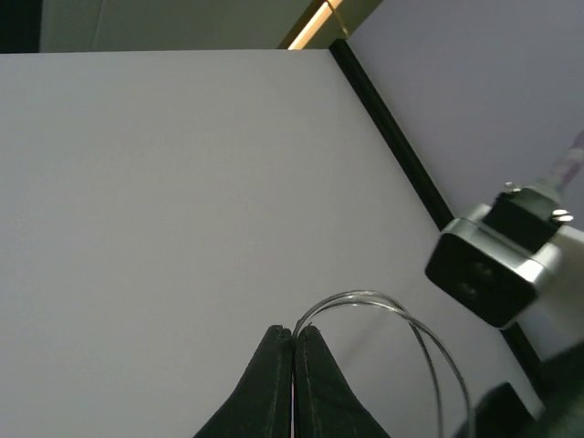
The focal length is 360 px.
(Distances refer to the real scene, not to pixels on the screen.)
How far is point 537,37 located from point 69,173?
68.3 cm

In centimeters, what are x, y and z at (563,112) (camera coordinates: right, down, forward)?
(43.0, -17.4, 56.4)

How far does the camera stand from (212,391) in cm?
35.1

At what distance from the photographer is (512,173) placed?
25.22 inches

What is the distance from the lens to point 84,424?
28.5 cm

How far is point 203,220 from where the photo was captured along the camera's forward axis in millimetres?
416

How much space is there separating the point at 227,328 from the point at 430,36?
0.622 meters

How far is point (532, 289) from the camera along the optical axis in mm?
130

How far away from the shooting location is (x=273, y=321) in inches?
16.55

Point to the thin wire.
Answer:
(356, 294)

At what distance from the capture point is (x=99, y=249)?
0.339m

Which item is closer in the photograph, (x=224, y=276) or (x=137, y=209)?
(x=137, y=209)

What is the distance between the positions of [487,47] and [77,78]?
624 mm

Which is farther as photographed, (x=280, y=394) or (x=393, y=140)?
(x=393, y=140)

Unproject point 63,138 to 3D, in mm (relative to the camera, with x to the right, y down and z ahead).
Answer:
(-233, -84, 358)

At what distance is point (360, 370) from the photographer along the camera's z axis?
0.476m

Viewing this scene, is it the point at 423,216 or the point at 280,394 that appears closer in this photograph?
the point at 280,394

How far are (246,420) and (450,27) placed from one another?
2.446 feet
